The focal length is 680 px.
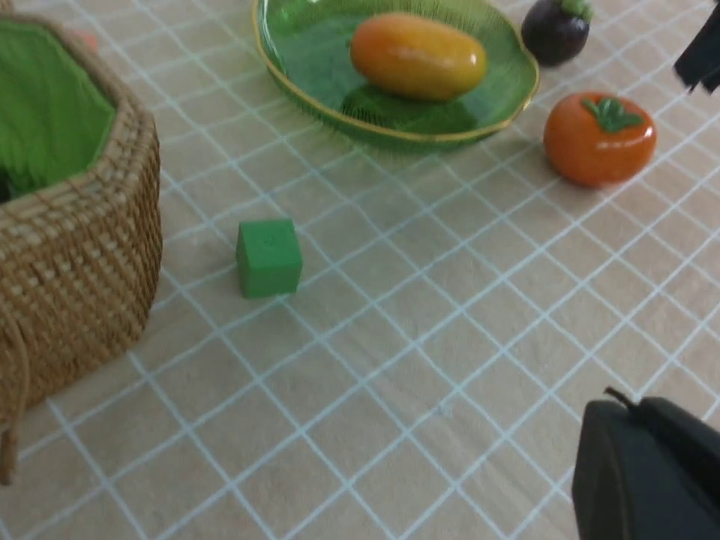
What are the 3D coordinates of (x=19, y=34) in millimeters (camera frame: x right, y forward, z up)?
(-182, 366, 126)

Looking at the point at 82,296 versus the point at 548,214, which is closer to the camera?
the point at 82,296

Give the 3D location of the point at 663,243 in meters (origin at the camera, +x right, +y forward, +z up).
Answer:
(0.245, 0.549, 0.022)

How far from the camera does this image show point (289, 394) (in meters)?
0.40

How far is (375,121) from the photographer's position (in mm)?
570

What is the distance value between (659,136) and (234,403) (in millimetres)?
483

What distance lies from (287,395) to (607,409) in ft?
1.00

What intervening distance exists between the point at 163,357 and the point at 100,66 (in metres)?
0.16

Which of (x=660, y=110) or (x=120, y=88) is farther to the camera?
(x=660, y=110)

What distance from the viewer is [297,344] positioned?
420 millimetres

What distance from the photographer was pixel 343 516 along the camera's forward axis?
0.36 meters

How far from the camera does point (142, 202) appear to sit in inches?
13.21

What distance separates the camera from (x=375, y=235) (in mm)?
491

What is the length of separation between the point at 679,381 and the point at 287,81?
1.164ft

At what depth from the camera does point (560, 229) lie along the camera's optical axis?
53.6 cm

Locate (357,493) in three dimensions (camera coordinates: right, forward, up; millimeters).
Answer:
(-1, 367, -121)

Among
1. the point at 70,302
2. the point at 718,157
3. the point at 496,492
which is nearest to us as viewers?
the point at 70,302

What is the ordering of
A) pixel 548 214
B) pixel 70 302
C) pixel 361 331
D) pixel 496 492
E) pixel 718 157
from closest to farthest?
pixel 70 302 < pixel 496 492 < pixel 361 331 < pixel 548 214 < pixel 718 157

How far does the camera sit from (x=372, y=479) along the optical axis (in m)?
0.37

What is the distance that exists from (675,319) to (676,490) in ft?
1.50

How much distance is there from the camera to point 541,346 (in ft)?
1.50

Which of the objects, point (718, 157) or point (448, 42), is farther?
point (718, 157)

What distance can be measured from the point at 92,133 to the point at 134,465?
0.18 meters
